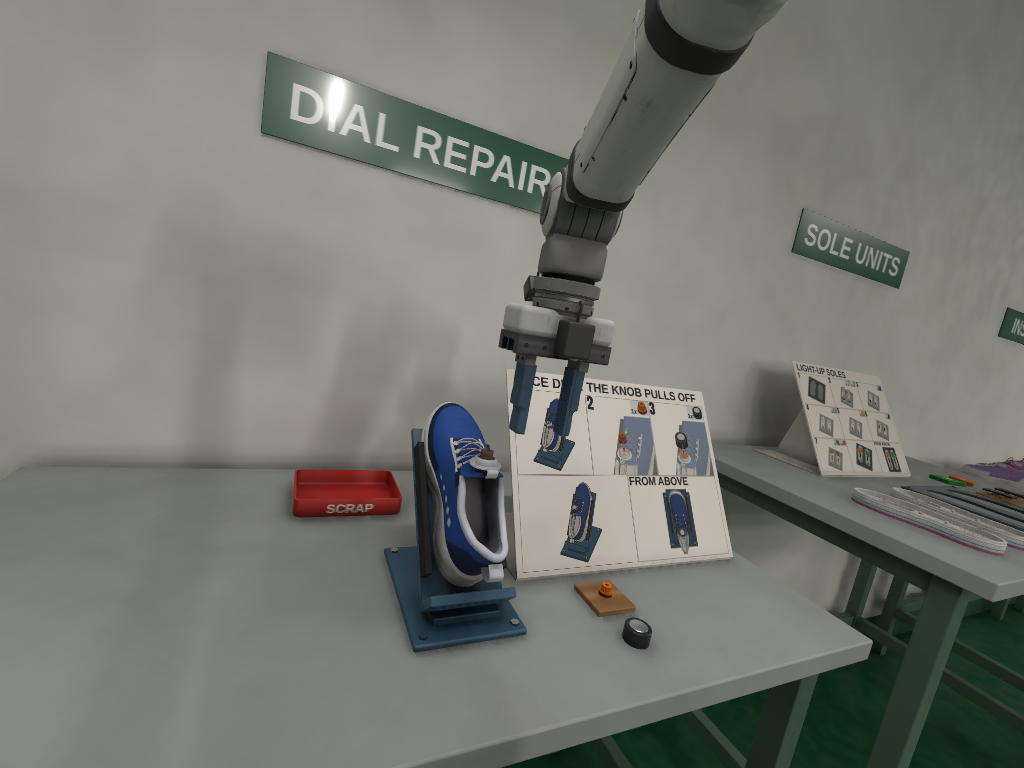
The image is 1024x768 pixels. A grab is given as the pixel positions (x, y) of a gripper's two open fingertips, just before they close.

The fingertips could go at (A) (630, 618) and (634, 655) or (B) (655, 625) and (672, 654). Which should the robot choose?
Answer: A

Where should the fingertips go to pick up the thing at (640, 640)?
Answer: [[614, 628], [659, 647]]

